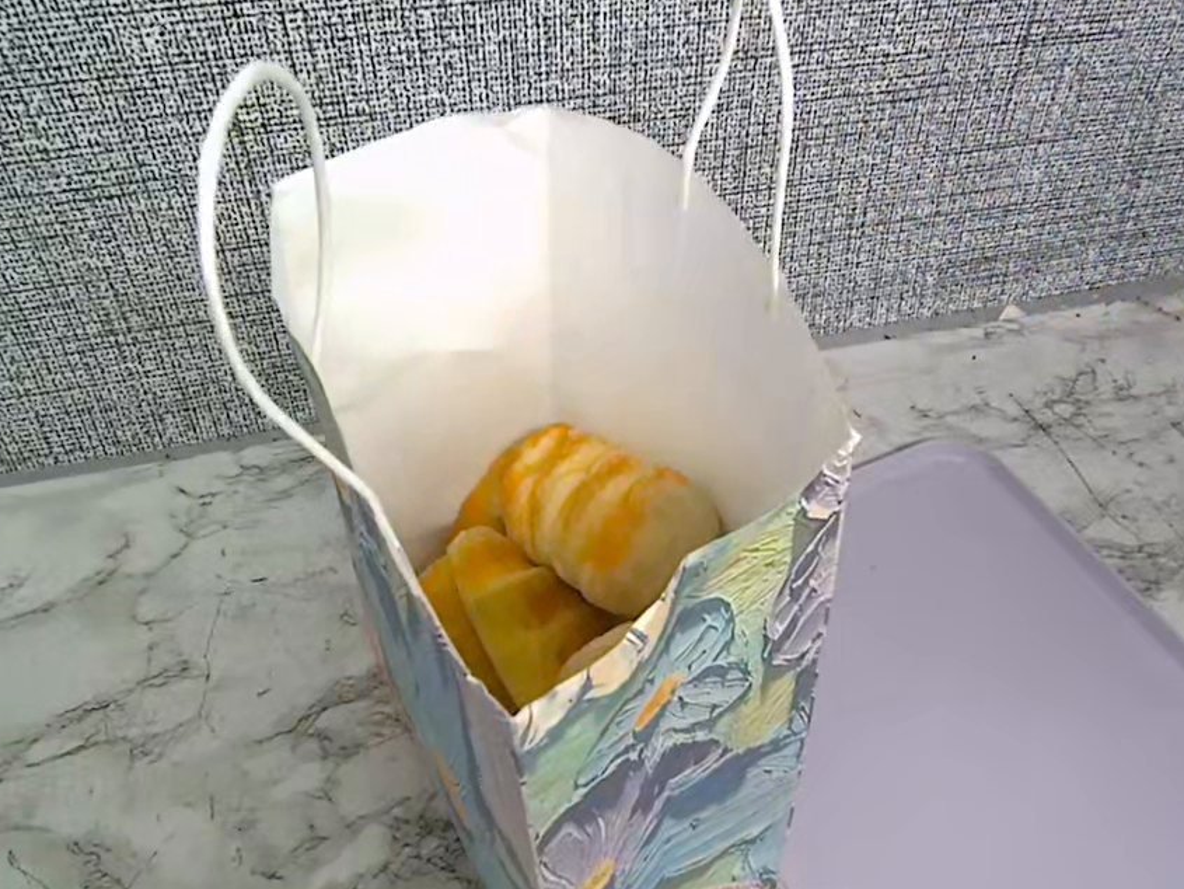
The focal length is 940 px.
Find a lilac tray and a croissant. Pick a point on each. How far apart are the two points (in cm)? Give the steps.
Lilac tray: at (1064, 822), depth ≈ 45.2 cm
Croissant: at (606, 513), depth ≈ 37.2 cm
Gap in the image plane ≈ 25.9 cm
Depth gap = 45.2 - 37.2 = 8.0 cm
Straight-line distance = √(gap in the image plane² + depth gap²) = √(25.9² + 8.0²) = 27.1 cm
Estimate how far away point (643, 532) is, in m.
0.361
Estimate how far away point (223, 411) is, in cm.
63.4
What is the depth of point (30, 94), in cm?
48.7
